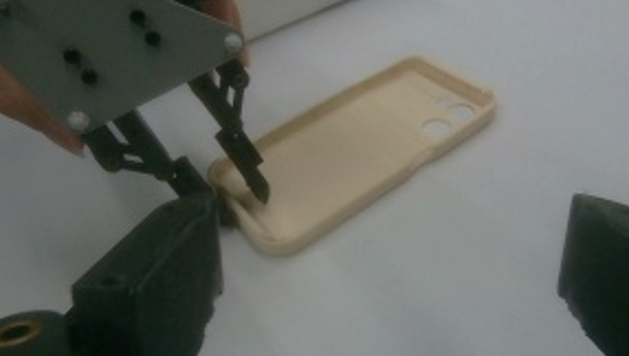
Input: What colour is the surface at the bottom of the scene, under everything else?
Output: White or pale grey
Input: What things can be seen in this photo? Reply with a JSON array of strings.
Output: ["phone case", "gripper with thin jaws", "flat plate with bolts", "part of a hand", "gripper fingers at the edge of the view", "flat surface"]
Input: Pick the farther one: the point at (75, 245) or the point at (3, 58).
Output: the point at (75, 245)
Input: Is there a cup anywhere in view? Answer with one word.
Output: No
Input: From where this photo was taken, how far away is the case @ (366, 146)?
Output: 0.284 m
